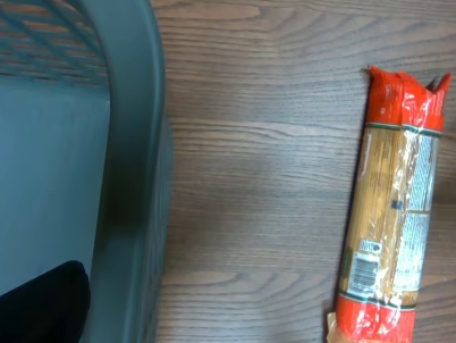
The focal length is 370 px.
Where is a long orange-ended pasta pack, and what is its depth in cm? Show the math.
Pixel: (372, 319)
Edges: (352, 209), (427, 220)
Apparent span = √((427 − 352)² + (220 − 209)²) = 76 px
Actual span ≈ 7.5 cm
Distance from the camera = focal length × actual span / apparent span = 370 × 7.5 / 76 = 36.5 cm
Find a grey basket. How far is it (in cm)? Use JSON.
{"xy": [42, 135], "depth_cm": 36.0}
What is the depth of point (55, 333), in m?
0.085
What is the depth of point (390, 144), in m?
0.373
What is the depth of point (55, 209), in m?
0.362
